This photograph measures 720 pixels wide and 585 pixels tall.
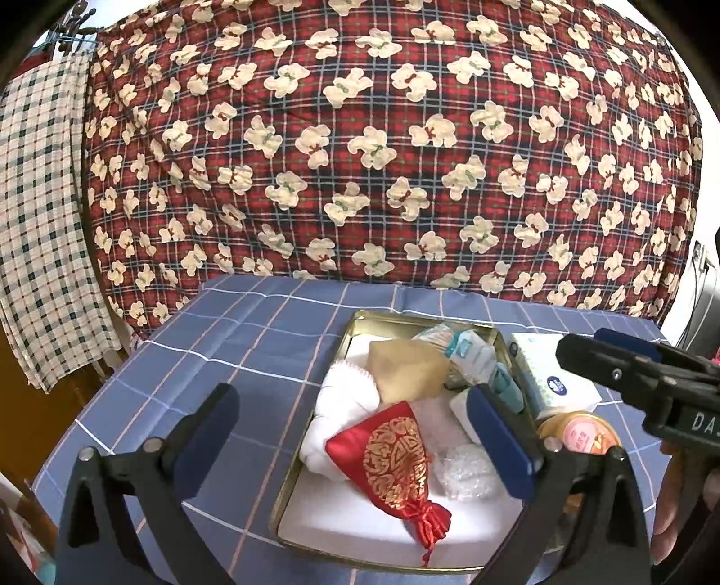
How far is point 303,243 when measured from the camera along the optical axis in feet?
1.633

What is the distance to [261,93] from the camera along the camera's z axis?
1.123 ft

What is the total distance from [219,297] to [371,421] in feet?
1.317

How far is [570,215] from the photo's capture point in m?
0.384

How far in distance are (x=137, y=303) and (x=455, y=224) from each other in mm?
830

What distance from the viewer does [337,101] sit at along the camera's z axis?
0.342 m

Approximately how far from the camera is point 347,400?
211 mm

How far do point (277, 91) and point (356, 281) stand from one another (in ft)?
1.265

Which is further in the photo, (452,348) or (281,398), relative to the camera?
(281,398)

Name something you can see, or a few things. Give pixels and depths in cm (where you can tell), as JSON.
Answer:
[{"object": "red pouch", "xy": [395, 454], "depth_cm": 16.2}, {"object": "red plaid bear blanket", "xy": [361, 135], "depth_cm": 37.3}, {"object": "white cloth", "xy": [341, 396], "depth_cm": 21.3}, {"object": "checked towel", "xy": [41, 202]}, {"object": "gold tray", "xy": [347, 336], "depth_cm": 33.1}]

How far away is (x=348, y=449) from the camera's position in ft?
0.541

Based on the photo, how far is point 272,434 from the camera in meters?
0.243

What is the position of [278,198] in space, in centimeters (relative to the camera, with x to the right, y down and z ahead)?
(-12.9, -19.1, 44.4)

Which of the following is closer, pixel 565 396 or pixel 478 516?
pixel 478 516

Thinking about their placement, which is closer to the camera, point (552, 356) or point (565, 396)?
point (565, 396)

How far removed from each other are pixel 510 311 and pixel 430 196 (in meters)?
0.258

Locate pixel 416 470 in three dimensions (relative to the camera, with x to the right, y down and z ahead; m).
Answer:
(0.044, 0.111, 0.161)

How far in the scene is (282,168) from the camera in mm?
414
